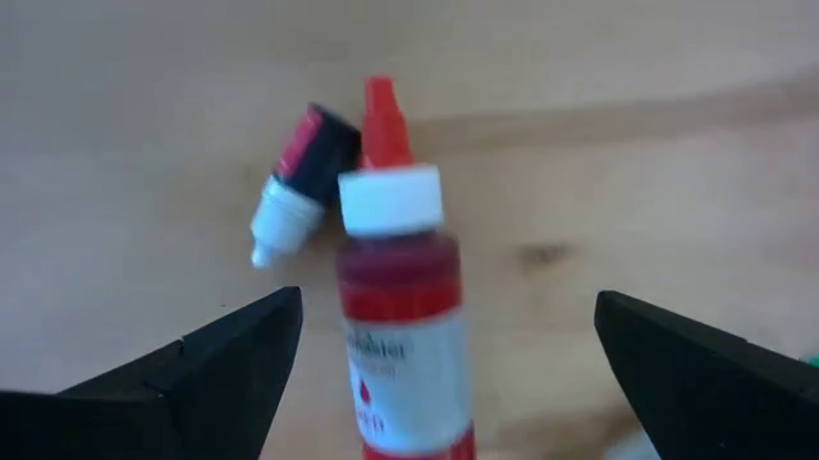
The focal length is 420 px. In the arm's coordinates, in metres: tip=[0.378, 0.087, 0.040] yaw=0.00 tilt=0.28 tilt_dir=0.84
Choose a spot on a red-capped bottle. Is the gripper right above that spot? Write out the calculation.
Red-capped bottle: at (399, 261)
Spot straight below the gripper: (451, 305)
Gap right in the image: about -0.014 m
Gap up in the image: about 0.012 m
Image right, in the arm's axes = (cos(yaw), sin(yaw)) = (cos(0.00), sin(0.00)) = (1.000, 0.000)
Image up, in the arm's axes = (-sin(yaw), cos(yaw)) = (0.000, 1.000)
Move = gap right * image right + gap up * image up = -0.014 * (1.000, 0.000) + 0.012 * (0.000, 1.000) = (-0.014, 0.012) m
Target = tip + move = (0.378, 0.087) + (-0.014, 0.012) = (0.364, 0.099) m
Distance to move = sqrt((-0.014)^2 + 0.012^2) = 0.018 m
Lined up (within 0.02 m)? 0.018 < 0.02, so yes
